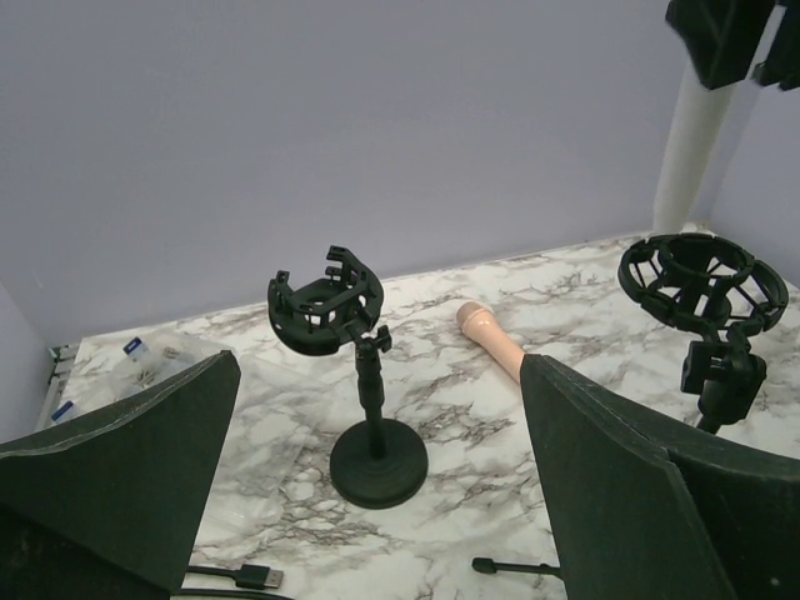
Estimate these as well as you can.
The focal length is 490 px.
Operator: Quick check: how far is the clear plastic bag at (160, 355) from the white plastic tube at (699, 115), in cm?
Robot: 66.3 cm
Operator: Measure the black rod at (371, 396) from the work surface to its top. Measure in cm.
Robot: 18.5 cm
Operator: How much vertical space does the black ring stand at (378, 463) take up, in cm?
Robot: 22.5 cm
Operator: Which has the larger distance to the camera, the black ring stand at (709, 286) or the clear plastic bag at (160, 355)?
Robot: the clear plastic bag
